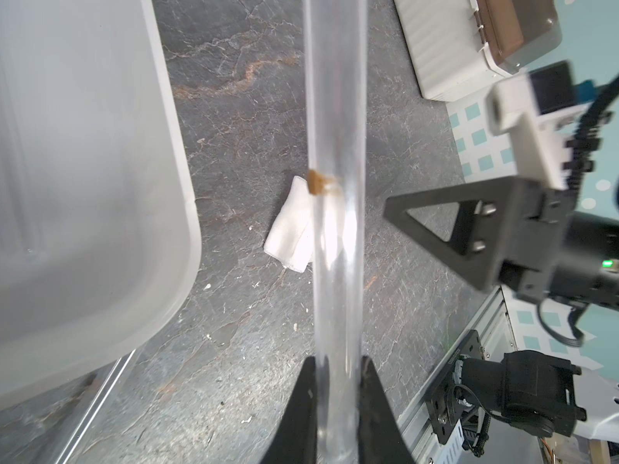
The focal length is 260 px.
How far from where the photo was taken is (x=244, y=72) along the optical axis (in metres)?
0.261

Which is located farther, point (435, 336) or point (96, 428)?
point (435, 336)

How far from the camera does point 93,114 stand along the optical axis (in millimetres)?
184

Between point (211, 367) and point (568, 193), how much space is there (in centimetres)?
26.1

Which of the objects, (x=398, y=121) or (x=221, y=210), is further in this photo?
(x=398, y=121)

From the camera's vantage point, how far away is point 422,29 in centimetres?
45.9

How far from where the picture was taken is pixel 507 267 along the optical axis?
15.9 centimetres

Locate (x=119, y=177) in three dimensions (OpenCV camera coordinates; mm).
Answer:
(-126, -35, 187)

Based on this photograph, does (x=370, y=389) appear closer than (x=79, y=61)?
Yes

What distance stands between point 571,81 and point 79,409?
0.360 meters

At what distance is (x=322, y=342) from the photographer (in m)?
0.072

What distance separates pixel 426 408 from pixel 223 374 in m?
0.300

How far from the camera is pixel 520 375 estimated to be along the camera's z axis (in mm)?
331

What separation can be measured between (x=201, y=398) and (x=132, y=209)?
133 millimetres

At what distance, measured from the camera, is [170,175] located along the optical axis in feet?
0.507

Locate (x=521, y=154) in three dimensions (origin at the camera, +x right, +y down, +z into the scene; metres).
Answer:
(0.161, -0.055, 0.180)

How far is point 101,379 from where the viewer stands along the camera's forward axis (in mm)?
169

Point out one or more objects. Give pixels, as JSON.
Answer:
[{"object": "thin clear test tube", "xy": [336, 201]}]
